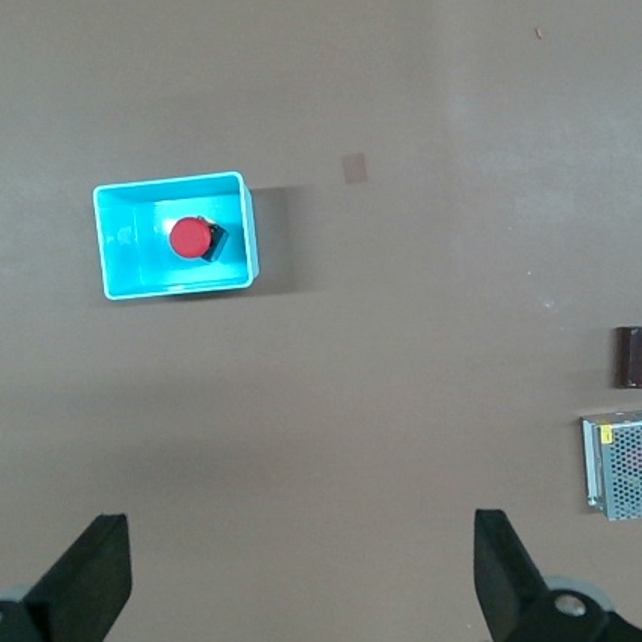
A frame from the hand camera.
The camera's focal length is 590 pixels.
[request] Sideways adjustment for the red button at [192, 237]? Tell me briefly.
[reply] Roughly 128 millimeters left for the red button at [192, 237].
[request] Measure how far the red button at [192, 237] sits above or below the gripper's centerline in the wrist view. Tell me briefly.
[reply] 91 millimeters up.
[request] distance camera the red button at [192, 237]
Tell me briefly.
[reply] About 534 millimeters.
